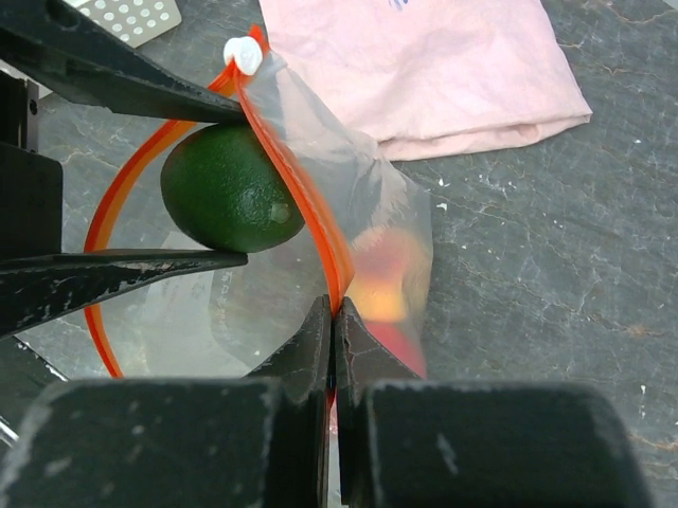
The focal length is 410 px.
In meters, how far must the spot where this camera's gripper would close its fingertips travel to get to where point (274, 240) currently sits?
0.04

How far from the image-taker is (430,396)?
1.32 inches

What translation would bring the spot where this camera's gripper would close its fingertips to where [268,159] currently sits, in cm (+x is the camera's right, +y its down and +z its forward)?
(-2.5, -5.4, 1.0)

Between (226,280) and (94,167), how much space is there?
0.570 feet

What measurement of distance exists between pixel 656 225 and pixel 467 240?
0.665ft

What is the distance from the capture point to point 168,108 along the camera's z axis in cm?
16.1

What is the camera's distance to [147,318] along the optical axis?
0.39 metres

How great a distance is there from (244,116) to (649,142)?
18.18 inches

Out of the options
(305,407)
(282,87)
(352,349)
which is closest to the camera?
(305,407)

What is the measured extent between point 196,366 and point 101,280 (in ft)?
0.91

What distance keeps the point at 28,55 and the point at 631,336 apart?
19.73 inches

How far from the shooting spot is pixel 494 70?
0.41 meters

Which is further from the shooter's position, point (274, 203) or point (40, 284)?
point (274, 203)

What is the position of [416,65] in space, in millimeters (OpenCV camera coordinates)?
(78, -189, 409)

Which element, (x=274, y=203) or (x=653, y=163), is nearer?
(x=274, y=203)

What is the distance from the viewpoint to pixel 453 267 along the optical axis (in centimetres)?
41.0

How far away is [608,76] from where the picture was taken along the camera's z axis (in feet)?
1.46

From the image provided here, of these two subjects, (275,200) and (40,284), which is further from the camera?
(275,200)

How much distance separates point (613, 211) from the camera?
1.396ft

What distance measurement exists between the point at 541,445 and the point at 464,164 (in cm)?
42.3

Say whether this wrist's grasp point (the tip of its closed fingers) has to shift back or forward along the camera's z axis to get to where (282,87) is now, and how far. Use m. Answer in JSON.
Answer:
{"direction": "forward", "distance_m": 0.040}

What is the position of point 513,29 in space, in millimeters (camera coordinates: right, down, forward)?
(176, -229, 414)

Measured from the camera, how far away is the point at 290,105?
0.615 ft

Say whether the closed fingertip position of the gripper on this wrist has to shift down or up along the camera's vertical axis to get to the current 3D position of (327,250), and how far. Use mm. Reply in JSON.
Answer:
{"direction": "up", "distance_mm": 18}

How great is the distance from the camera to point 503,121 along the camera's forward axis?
404mm

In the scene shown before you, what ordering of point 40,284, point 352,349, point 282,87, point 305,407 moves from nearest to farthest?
1. point 305,407
2. point 352,349
3. point 40,284
4. point 282,87

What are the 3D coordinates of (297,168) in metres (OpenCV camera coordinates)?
(-0.015, -0.032, 0.153)
